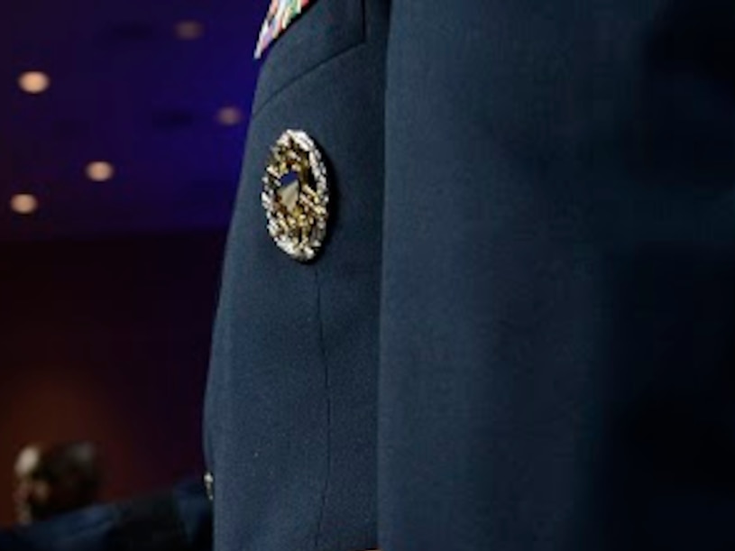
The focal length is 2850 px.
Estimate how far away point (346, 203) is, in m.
1.065
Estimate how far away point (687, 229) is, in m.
0.932
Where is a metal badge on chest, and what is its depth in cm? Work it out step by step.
Pixel: (296, 195)
Edges: (292, 130), (299, 261)
Apparent span = √((299 - 292)² + (261 - 130)²) = 131 px
Actual span ≈ 5.0 cm
Distance from the camera = focal length · actual span / apparent span = 2850 · 5.0 / 131 = 108.8 cm
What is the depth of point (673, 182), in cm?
93.3
